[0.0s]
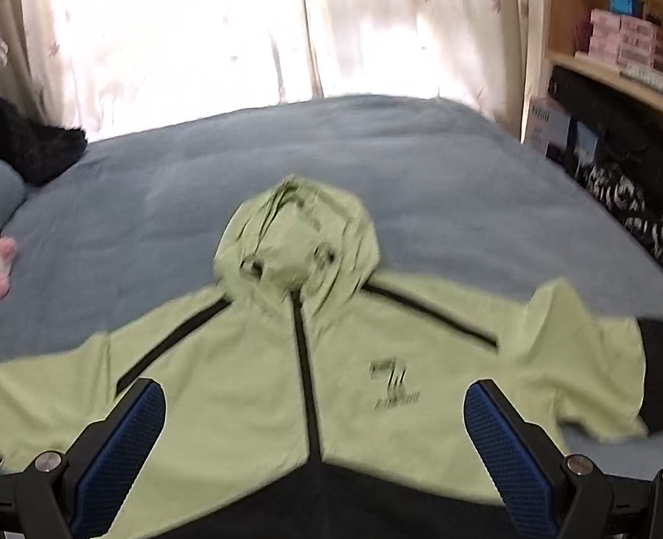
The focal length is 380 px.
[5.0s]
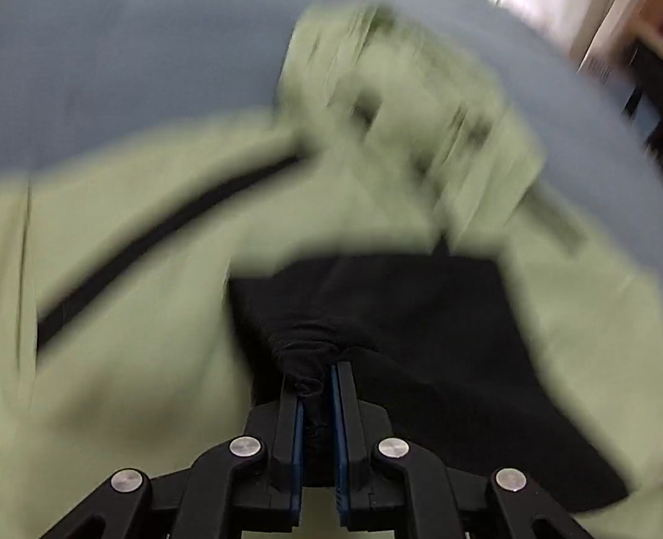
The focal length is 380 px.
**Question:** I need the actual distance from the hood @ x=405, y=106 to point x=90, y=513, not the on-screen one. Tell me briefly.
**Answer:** About 319 mm apart.

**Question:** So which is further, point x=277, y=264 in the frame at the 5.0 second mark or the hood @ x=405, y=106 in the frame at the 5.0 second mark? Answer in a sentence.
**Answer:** The hood @ x=405, y=106 in the frame at the 5.0 second mark is farther.

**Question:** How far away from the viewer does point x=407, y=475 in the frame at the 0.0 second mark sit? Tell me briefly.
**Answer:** 321 mm.

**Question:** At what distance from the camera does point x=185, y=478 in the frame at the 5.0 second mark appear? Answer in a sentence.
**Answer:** The camera is 69 mm from point x=185, y=478 in the frame at the 5.0 second mark.

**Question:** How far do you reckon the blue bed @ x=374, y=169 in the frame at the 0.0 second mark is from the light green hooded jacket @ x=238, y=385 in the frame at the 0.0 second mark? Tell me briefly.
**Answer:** Close to 554 mm.

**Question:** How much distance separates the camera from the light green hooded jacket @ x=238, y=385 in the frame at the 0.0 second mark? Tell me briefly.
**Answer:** Somewhere near 418 mm.

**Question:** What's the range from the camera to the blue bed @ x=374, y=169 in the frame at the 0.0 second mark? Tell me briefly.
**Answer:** Close to 797 mm.

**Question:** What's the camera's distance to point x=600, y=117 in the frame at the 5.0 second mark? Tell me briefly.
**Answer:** Roughly 545 mm from the viewpoint.

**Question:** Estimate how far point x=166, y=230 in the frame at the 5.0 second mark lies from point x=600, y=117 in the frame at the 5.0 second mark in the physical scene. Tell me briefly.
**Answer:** roughly 750 mm

